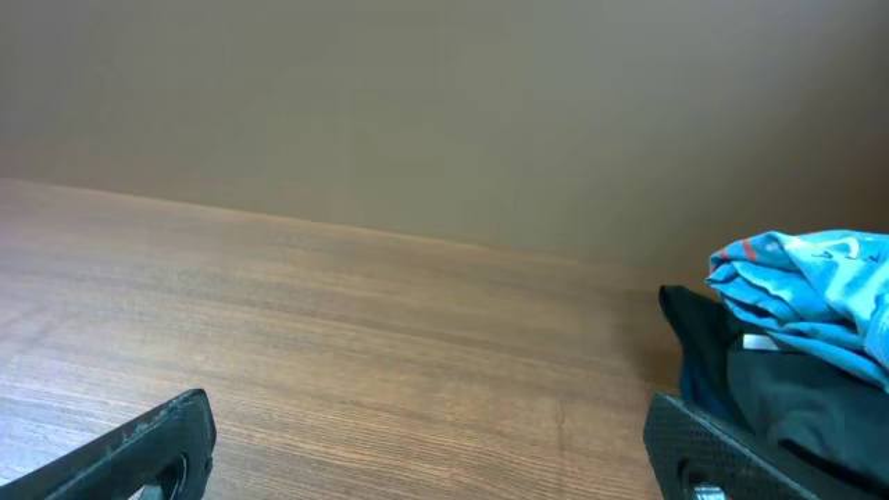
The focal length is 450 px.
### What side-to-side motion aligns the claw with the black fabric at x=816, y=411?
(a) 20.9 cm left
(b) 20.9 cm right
b

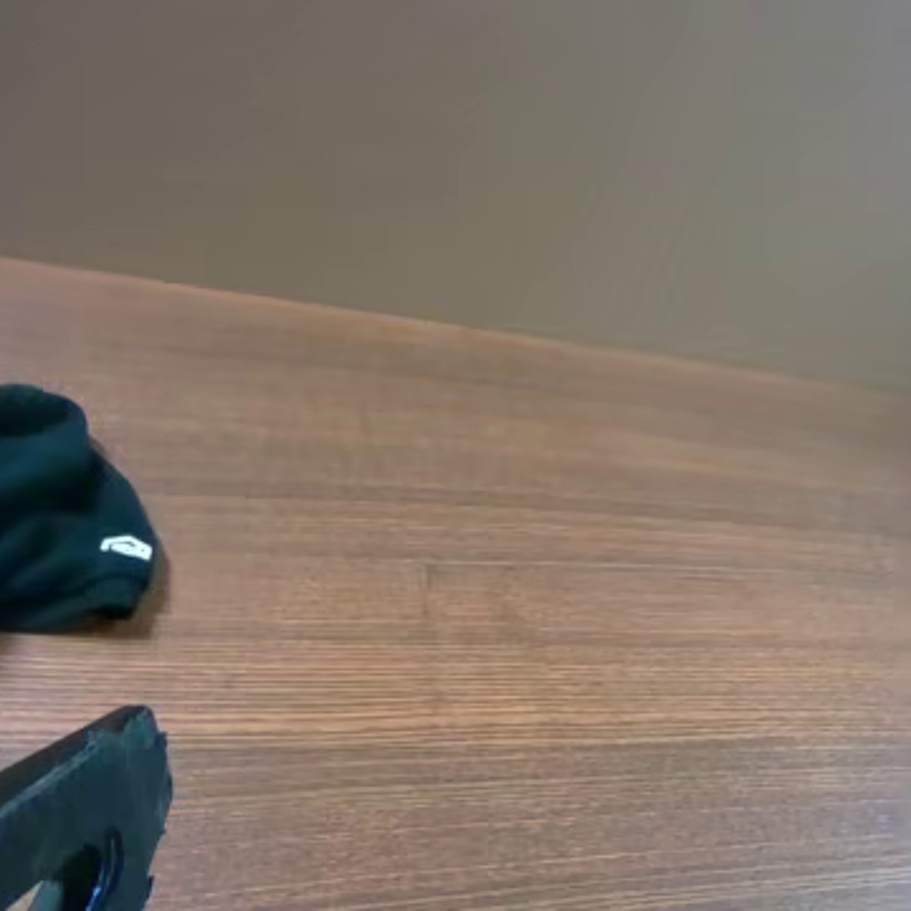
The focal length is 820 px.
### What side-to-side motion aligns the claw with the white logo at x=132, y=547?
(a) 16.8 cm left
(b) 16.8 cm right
a

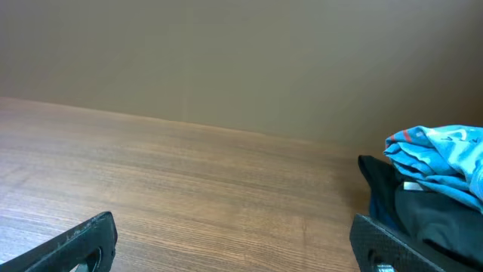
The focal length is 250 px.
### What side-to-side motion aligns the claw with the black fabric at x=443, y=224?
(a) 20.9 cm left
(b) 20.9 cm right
b

